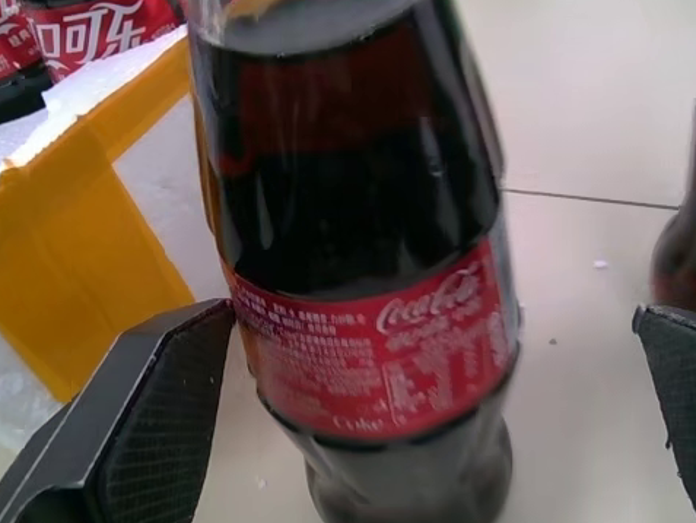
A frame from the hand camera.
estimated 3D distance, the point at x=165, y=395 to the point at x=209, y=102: 43 mm
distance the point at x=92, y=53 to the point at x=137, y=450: 157 mm
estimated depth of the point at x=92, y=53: 181 mm
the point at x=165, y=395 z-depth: 71 mm
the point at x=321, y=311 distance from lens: 88 mm
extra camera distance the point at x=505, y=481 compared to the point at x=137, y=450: 102 mm
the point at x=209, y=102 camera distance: 86 mm
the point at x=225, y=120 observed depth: 84 mm
